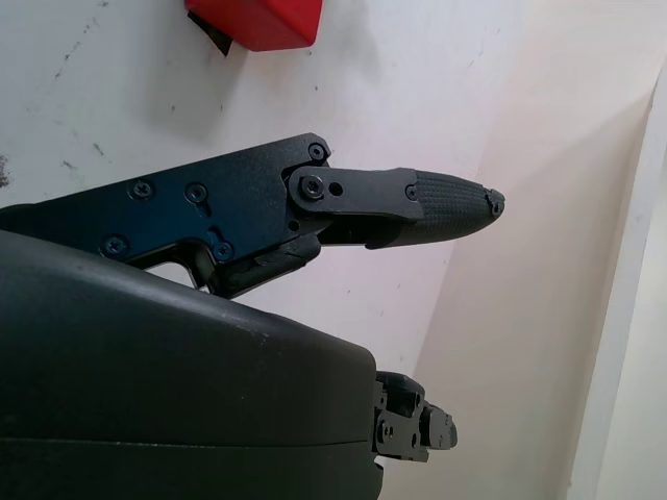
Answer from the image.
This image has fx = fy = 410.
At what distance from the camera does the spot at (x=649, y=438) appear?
The camera sees the spot at (x=649, y=438) at a depth of 54.7 cm.
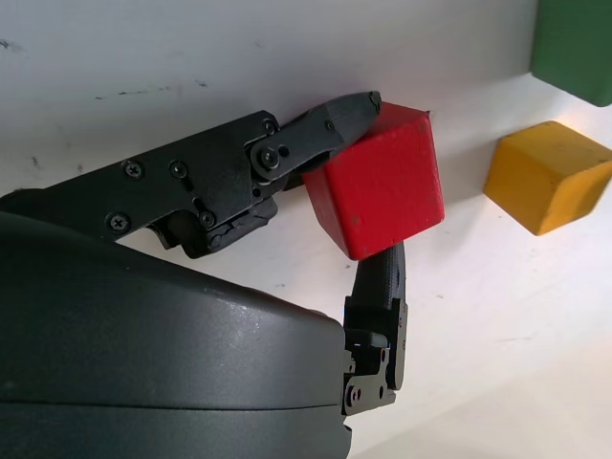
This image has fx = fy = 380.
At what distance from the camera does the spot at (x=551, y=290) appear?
The camera sees the spot at (x=551, y=290) at a depth of 44.8 cm.
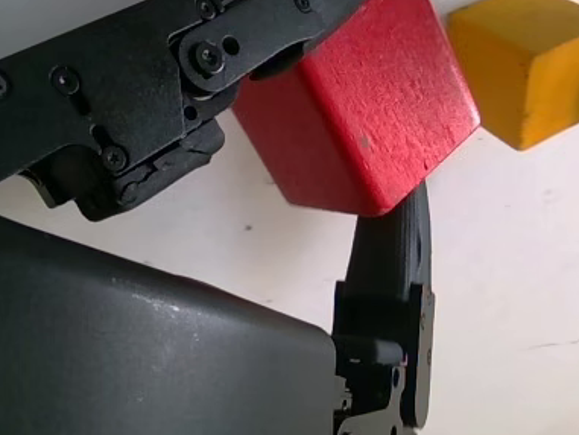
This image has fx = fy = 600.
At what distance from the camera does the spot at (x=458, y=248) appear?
The camera sees the spot at (x=458, y=248) at a depth of 36.7 cm.
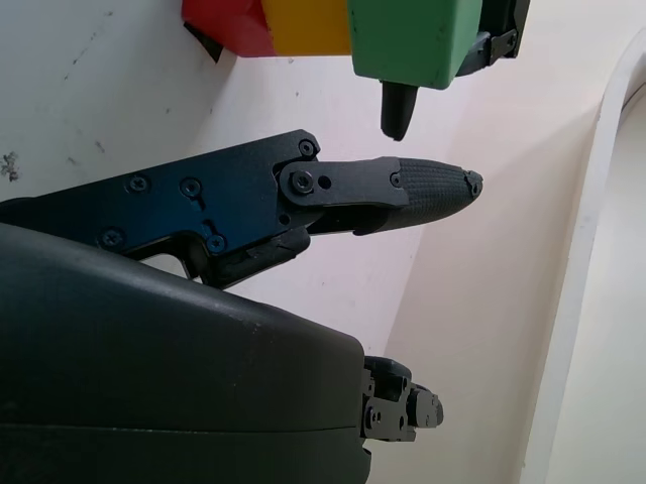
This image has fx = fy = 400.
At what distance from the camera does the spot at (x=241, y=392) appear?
The camera sees the spot at (x=241, y=392) at a depth of 6.6 cm.
